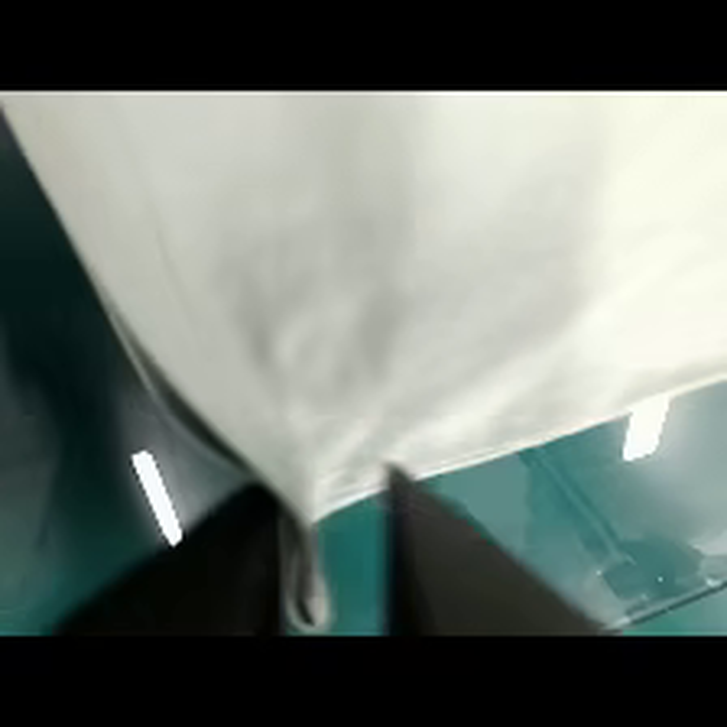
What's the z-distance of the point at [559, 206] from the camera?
Somewhere near 140 mm.

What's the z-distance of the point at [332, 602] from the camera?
Somewhere near 186 mm.

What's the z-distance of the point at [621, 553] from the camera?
Somewhere near 216 mm.

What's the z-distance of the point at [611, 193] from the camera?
Somewhere near 143 mm.

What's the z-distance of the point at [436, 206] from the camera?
Somewhere near 132 mm.

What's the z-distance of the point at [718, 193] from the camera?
Somewhere near 152 mm.

